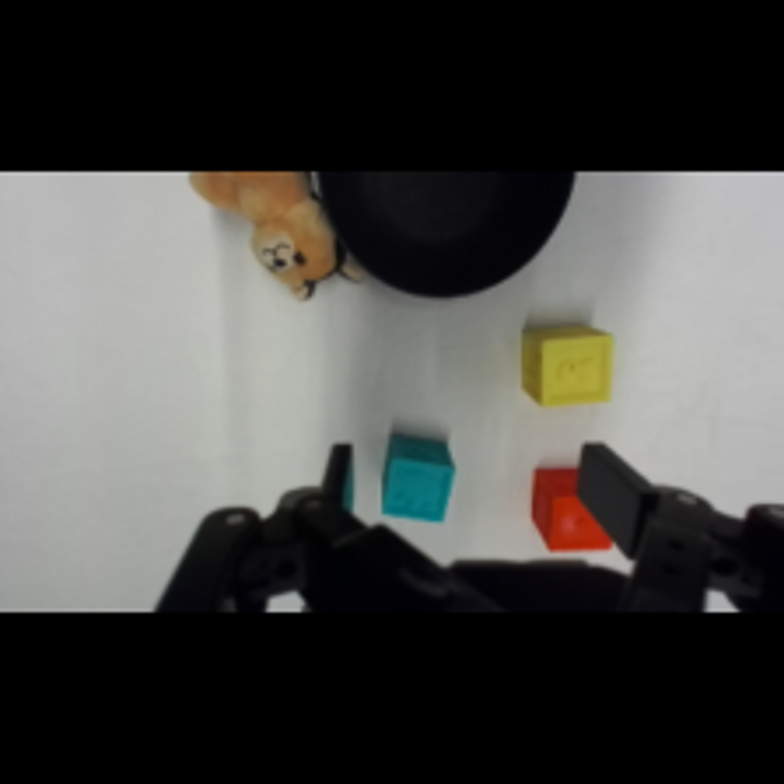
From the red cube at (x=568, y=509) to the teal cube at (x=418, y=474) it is 13.6 centimeters.
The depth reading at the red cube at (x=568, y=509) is 37.3 centimeters.
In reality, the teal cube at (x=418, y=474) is 5.5 centimeters wide.
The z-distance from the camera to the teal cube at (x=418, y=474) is 36.9 centimeters.
